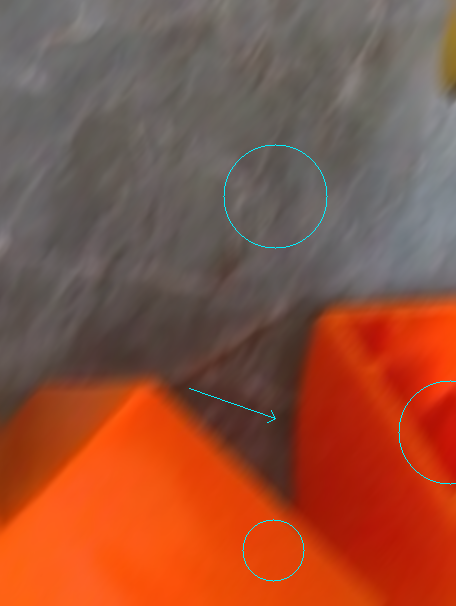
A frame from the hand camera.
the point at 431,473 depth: 3.1 in
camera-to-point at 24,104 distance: 3.6 in
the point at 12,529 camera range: 2.4 in
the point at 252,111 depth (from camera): 4.0 in
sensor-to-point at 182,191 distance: 3.8 in
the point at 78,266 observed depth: 3.6 in
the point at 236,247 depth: 3.9 in
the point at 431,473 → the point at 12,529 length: 1.5 in
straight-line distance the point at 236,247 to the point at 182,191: 0.3 in
